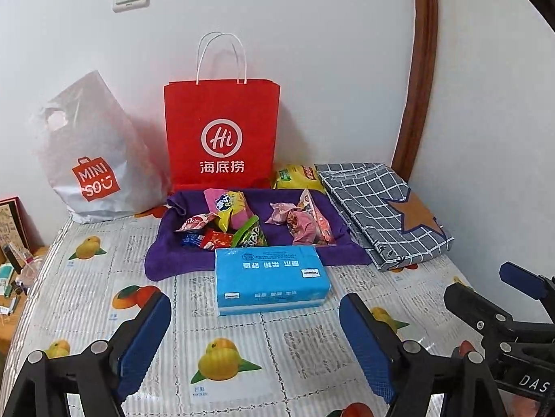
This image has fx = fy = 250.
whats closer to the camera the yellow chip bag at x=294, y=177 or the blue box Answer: the blue box
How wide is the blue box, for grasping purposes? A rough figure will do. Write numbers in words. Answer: nine centimetres
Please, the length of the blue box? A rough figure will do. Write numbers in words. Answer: fifteen centimetres
